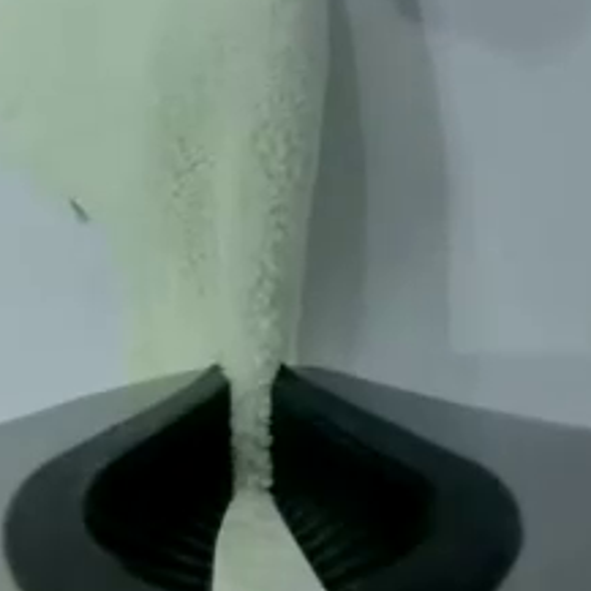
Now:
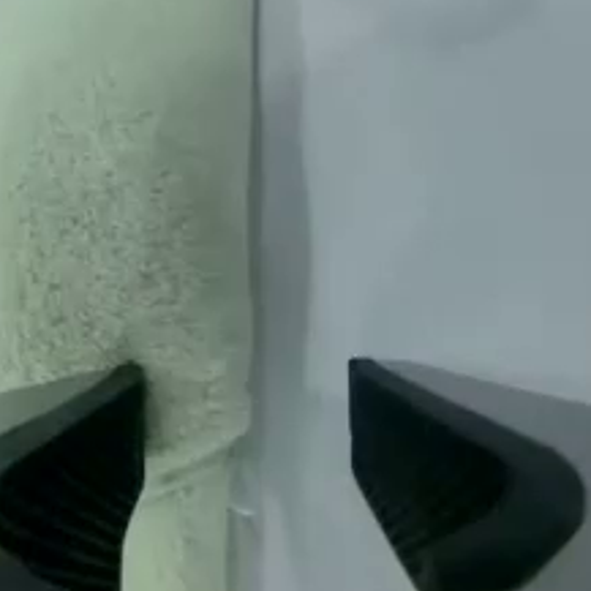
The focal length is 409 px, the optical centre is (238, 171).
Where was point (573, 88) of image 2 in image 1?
out of view
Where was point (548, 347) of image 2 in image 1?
[482, 157]
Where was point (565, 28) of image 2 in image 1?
out of view
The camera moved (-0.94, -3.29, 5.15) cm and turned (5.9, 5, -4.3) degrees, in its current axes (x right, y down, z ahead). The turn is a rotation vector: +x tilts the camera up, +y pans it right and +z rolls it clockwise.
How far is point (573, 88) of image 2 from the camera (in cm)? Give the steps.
Same point in image 1: out of view, so can't triangulate
Depth by eye: about 11.5 cm
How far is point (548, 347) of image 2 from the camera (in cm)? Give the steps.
Same point in image 1: (482, 157)
Lens distortion: too large to triangulate
Depth by eye: about 9.2 cm
